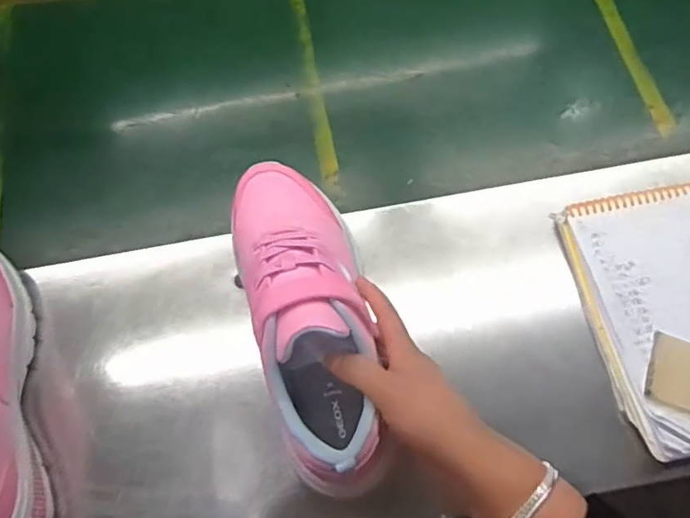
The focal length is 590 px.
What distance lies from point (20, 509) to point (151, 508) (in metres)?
0.093

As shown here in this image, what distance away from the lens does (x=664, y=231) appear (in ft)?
1.719

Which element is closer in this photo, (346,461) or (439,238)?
(346,461)

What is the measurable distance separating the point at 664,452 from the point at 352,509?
0.236 m

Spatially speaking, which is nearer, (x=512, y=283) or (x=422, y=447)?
(x=422, y=447)

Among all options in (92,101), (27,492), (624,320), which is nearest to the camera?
(27,492)

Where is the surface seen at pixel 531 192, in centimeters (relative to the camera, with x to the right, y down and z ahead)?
(29.4, -10.6, 93.5)

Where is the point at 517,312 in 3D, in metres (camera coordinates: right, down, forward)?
(0.288, 0.088, 1.007)

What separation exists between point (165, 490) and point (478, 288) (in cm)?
66.3

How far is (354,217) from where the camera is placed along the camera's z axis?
0.942 m

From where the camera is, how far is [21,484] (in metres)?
0.431

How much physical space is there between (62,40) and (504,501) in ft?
1.984

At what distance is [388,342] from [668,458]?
0.229 m

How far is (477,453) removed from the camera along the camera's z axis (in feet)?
1.220

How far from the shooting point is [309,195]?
49.3 cm

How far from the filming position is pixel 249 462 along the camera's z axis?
0.480 m

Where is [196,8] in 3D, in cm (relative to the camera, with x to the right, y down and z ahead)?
(-19.7, -33.1, 75.3)

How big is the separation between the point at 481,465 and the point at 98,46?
599 millimetres

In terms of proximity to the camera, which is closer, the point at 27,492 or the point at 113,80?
the point at 27,492

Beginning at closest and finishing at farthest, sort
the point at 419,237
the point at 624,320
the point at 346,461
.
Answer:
the point at 346,461, the point at 624,320, the point at 419,237

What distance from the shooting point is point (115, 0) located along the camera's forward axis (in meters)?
0.654

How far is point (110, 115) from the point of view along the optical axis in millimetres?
718

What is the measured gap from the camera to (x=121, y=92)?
719mm
